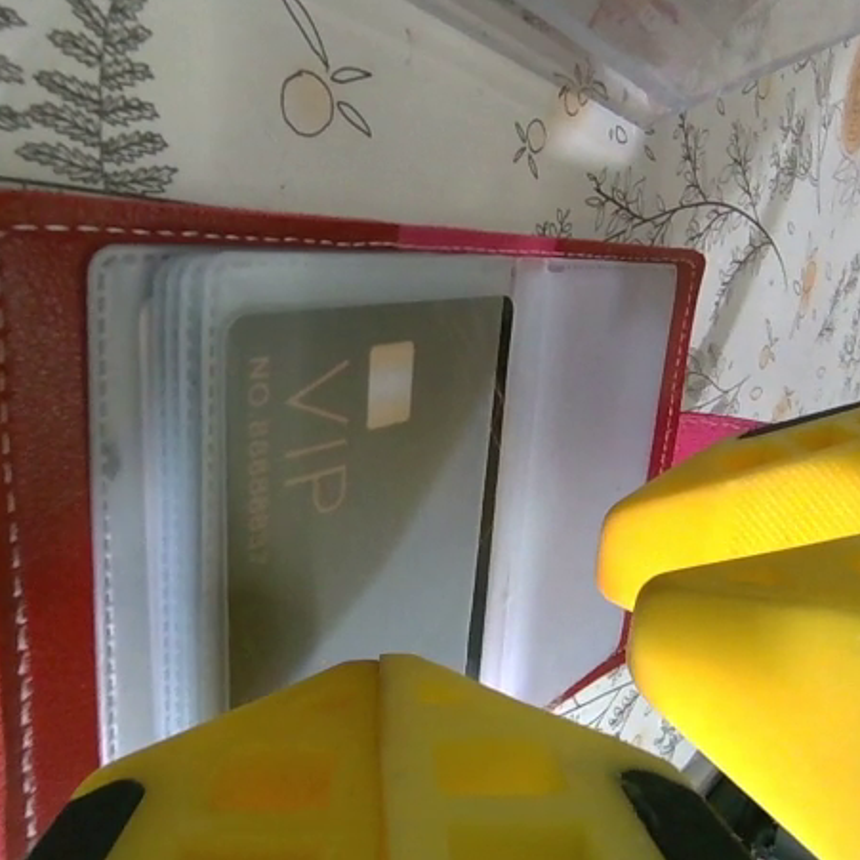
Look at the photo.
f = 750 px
I need the offset from my fingertips to the grey VIP card located at (363,410) along my own left/right, up/down and forward/back axes. [centimetres]
Left 0.2 centimetres, then up 3.2 centimetres, then forward 1.7 centimetres

